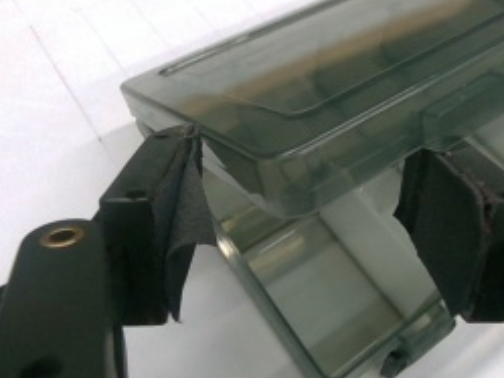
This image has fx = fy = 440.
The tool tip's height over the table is 9 centimetres.
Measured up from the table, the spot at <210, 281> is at 0 centimetres.
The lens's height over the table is 18 centimetres.
